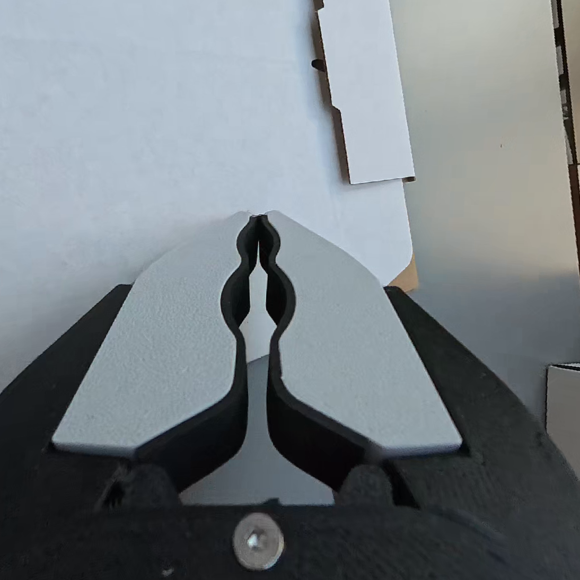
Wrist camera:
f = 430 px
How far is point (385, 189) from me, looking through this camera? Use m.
0.198 m
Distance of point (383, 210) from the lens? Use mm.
197 mm
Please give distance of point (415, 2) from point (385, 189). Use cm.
10.2 cm
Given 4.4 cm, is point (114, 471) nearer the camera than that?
nope
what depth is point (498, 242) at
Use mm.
267 mm
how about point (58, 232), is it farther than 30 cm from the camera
nope
